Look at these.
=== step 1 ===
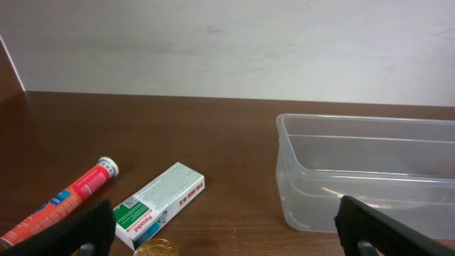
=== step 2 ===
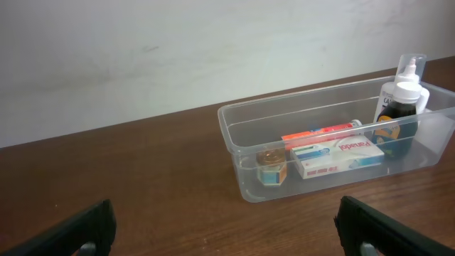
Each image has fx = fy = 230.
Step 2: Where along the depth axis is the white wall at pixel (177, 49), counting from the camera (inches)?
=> approx. 22.2 inches
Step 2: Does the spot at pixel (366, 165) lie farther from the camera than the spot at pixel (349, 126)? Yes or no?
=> no
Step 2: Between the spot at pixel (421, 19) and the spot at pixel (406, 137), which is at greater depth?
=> the spot at pixel (421, 19)
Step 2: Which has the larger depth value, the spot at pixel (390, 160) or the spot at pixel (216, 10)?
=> the spot at pixel (216, 10)
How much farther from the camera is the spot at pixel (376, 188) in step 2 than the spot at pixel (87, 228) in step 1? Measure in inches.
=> 9.3 inches
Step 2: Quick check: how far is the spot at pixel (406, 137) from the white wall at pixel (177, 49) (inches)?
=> approx. 19.2 inches
